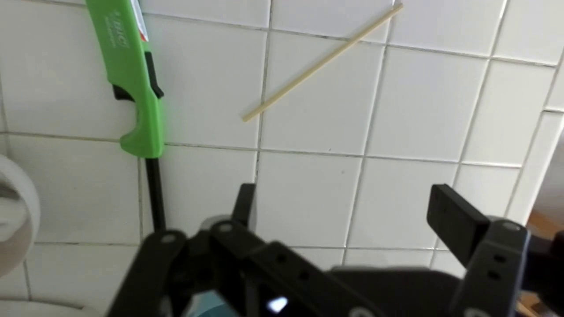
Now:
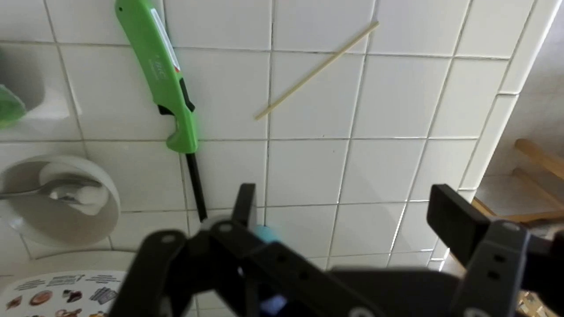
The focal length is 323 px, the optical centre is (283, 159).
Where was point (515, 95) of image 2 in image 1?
[563, 113]
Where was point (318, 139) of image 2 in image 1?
[324, 154]
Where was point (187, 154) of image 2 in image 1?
[148, 160]
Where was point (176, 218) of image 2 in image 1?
[126, 255]
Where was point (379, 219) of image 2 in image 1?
hidden
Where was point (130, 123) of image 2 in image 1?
[75, 113]
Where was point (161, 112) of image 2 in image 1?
[117, 97]
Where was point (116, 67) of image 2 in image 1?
[64, 33]
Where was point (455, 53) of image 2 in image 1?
[493, 54]
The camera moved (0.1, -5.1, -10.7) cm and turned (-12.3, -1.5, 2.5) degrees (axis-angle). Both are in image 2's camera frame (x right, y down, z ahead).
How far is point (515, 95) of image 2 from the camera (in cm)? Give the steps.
Match in image 1: (563, 113)
Lens distortion: small
With the camera's turn undone = (563, 113) rotated by (12.3, 1.5, -2.5) degrees = (592, 23)
Disparity in x = 592 − 515 = 77 px
Pixels from centre = 592 − 283 = 309 px
Depth = (focal length × move right − pixels from centre × move ahead) ÷ disparity = (323 × 0.1 − 309 × (-10.7)) ÷ 77 = (32.3 − (-3306.3)) ÷ 77 = 3338.6 ÷ 77 = 43.4 cm
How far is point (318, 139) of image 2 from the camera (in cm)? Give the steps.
Match in image 1: (324, 154)
Lens distortion: small
With the camera's turn undone = (324, 154) rotated by (12.3, 1.5, -2.5) degrees = (332, 81)
Disparity in y = 81 − 139 = -58 px
Pixels from centre = 81 − 159 = -78 px
Depth = (focal length × move down − pixels from centre × move ahead) ÷ disparity = (323 × (-5.1) − (-78) × (-10.7)) ÷ (-58) = (-1647.3 − 834.6) ÷ (-58) = -2481.9 ÷ (-58) = 42.8 cm
